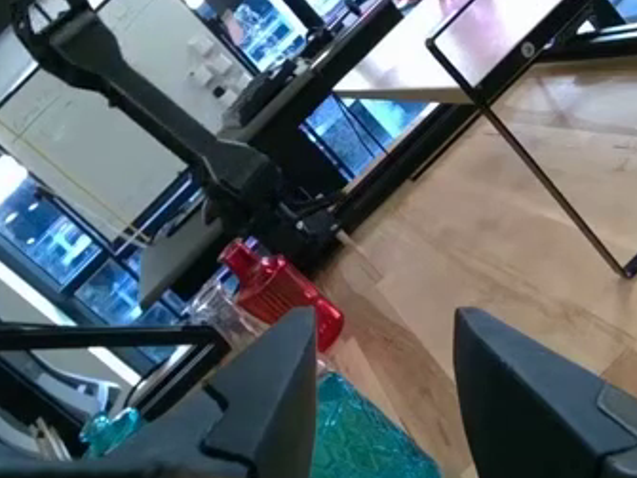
> What is the forward (approach-axis) distance from the jaw tips to the textured teal-blue vase near (367,456) (centimeters)? Reply in plain English.
The textured teal-blue vase near (367,456) is 16.5 centimeters ahead.
> Up or down in the image to point at the textured teal-blue vase near (367,456)? Reply in plain English.
Looks like down.
